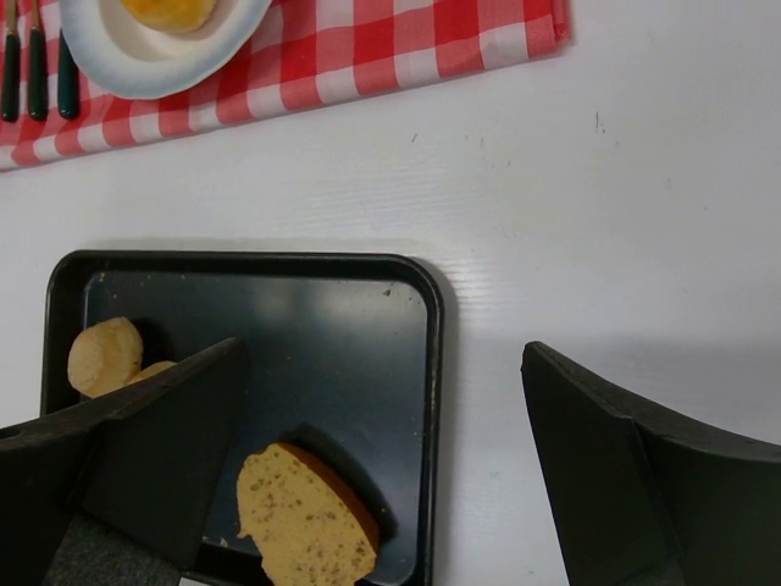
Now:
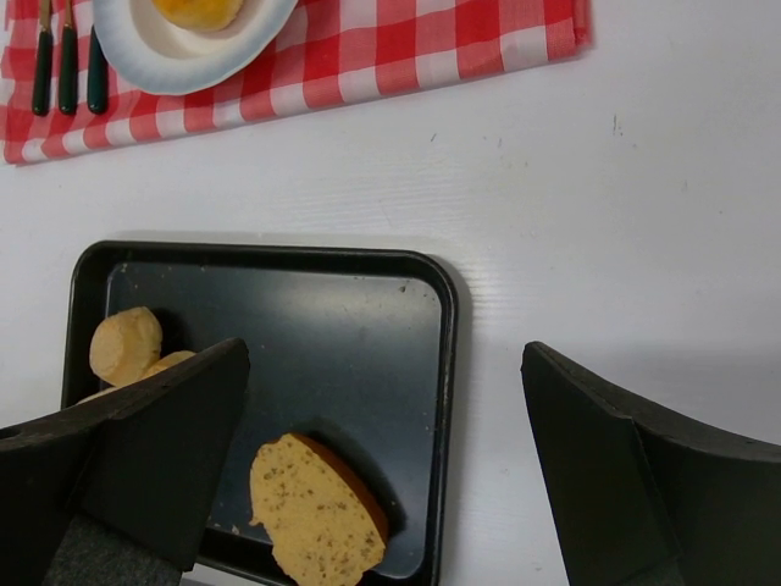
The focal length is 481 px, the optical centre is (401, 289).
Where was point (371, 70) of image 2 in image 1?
[349, 70]
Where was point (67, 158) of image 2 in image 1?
[38, 165]
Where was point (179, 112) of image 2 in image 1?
[154, 116]
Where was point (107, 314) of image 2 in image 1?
[86, 325]
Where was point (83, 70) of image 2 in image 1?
[53, 74]
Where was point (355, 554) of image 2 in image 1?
[346, 564]
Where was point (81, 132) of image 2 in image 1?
[52, 138]
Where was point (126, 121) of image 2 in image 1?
[99, 126]
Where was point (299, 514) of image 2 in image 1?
[288, 525]
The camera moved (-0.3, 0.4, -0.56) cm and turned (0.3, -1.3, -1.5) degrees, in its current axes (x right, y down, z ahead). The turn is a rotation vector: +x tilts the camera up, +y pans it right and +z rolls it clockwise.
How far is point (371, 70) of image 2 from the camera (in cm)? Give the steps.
Match in image 1: (349, 70)
Lens distortion: small
Without the rotation = (349, 70) rotated by (-0.3, 1.3, 1.5) degrees = (366, 72)
Shift in x = 366 - 371 = -5 px, too small to triangulate
Depth by eye ~ 33.2 cm
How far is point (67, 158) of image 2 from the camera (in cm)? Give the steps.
Match in image 1: (38, 165)
Lens distortion: small
Without the rotation = (38, 165) rotated by (-0.3, 1.3, 1.5) degrees = (59, 161)
Shift in x = 59 - 67 = -8 px, too small to triangulate
Depth by eye ~ 45.1 cm
